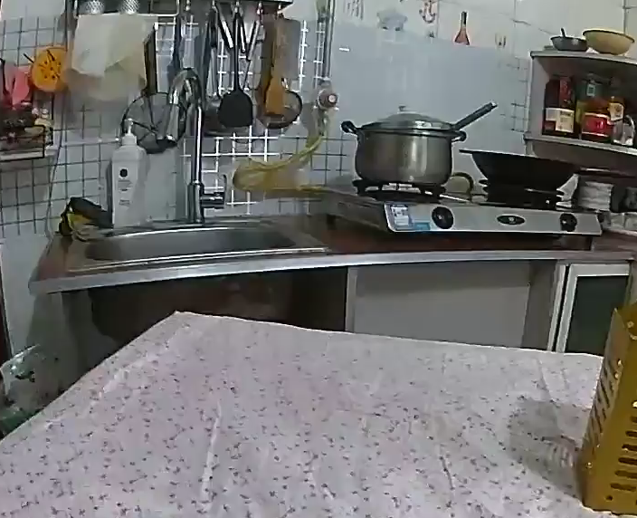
> Let me know whether pixel (332,289) is farther from the camera than 2.4 meters. True or false?
false
> how far away is pixel (141,173) from the camera in this shot
It's 1.414 meters away.
> distance camera pixel (559,379)
Somewhere near 0.536 meters.
> how far away is pixel (332,289) from pixel (590,291)
It comes to 0.755 meters.
